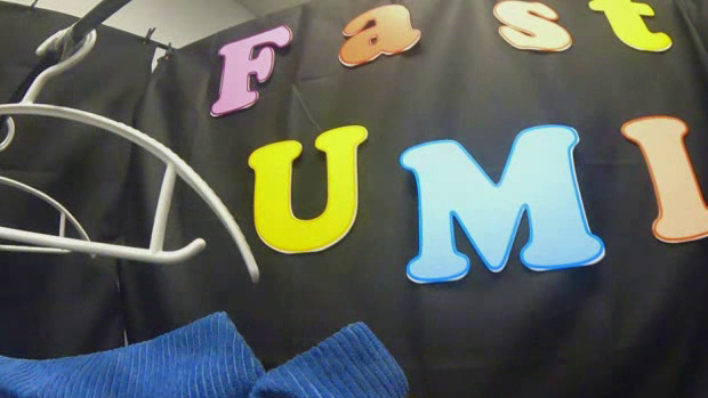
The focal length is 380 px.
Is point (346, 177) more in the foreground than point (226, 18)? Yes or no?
yes
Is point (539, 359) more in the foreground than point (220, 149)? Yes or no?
yes
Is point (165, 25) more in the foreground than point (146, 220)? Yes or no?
no
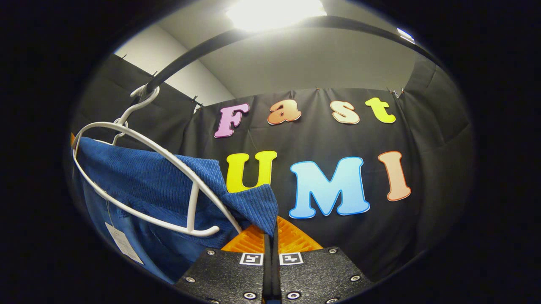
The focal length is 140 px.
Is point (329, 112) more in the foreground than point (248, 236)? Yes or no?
no
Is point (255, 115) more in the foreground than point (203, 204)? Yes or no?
no
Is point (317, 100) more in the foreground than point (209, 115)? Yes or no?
yes
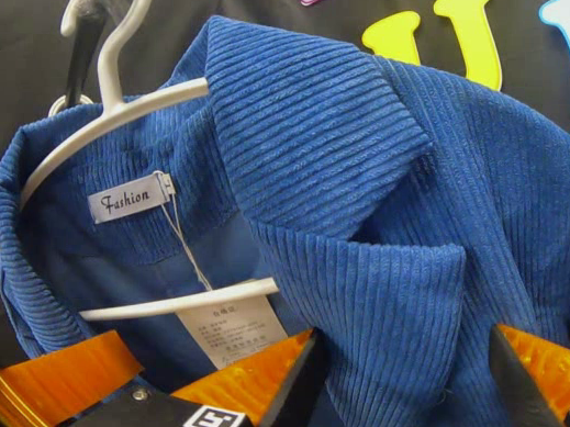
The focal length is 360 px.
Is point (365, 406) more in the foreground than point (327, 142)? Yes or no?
no
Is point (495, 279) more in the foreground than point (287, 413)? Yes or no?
no
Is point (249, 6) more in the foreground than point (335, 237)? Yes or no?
no
